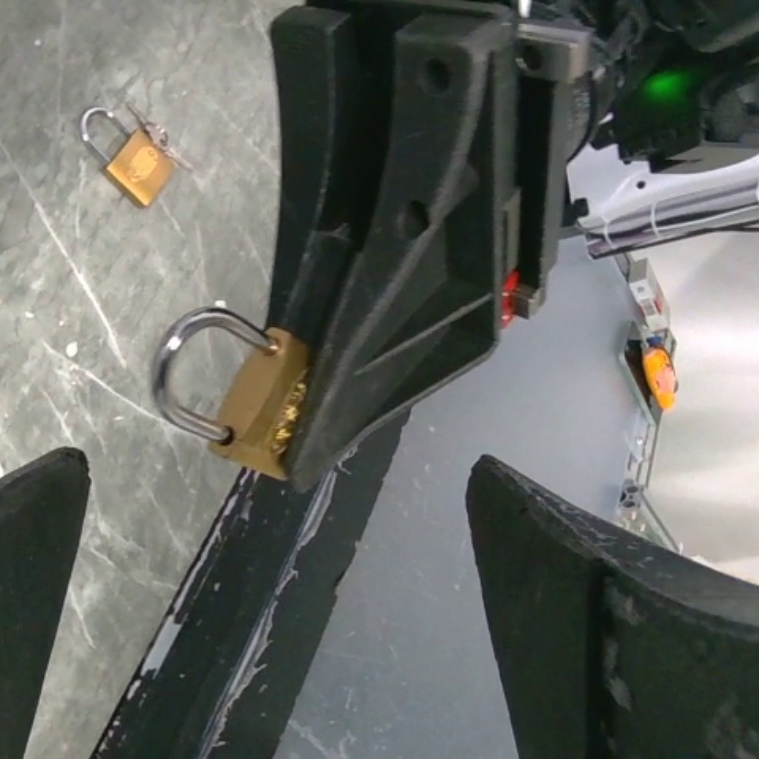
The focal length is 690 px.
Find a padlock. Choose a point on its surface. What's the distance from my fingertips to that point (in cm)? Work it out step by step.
Where the fingertips would meet: at (275, 464), depth ≈ 14.9 cm
Padlock: at (139, 166), depth ≈ 40.0 cm
Ahead = object depth - fingertip depth = 40.0 - 14.9 = 25.1 cm
Right of the fingertips ≈ -9.0 cm
Down from the fingertips ≈ -14.5 cm
Distance = √(ahead² + right² + down²) = √(25.1² + (-9.0)² + (-14.5)²) = 30.4 cm
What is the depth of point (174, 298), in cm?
42.3
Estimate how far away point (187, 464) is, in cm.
41.7
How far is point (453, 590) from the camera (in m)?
0.580
